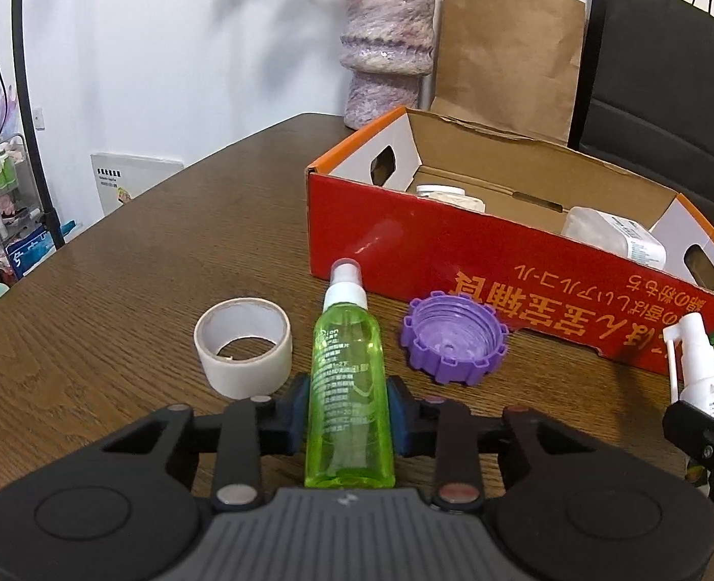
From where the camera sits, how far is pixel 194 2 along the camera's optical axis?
553 mm

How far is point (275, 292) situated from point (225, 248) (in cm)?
6.4

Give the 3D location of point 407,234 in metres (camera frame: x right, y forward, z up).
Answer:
(0.026, 0.194, 0.029)

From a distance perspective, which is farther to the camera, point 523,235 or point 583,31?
point 583,31

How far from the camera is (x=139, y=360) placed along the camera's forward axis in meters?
0.175

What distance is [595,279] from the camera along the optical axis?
168mm

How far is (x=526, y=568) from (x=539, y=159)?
386mm

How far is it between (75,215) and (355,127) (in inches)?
47.86

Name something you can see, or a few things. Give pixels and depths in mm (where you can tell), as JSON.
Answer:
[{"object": "purple lid", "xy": [455, 336], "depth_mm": 185}, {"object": "lamp pole", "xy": [27, 123]}, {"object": "white spray bottle", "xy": [703, 373]}, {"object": "green spray bottle", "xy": [349, 358], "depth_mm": 144}, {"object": "white tape roll", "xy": [244, 345], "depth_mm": 188}, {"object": "wooden table", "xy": [123, 266], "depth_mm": 235}]

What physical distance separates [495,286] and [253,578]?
18.3 cm

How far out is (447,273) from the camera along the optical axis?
200 millimetres

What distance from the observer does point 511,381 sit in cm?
18.3

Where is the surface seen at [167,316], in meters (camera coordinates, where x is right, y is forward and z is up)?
(-0.111, 0.202, -0.015)

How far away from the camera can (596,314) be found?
0.591 ft

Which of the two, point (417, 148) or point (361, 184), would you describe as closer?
point (361, 184)

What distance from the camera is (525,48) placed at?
0.396m

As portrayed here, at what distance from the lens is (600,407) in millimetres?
169

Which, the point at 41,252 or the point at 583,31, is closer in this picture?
the point at 583,31
